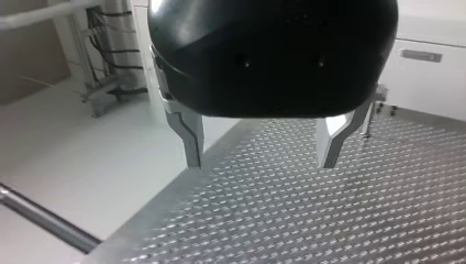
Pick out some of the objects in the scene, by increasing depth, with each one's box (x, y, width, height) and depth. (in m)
1. metal pole: [0, 183, 101, 71]; 0.530 m
2. white drawer cabinet: [380, 41, 86, 80]; 1.088 m
3. metal pole: [0, 0, 104, 31]; 1.642 m
4. metal pole: [68, 14, 29, 75]; 2.015 m

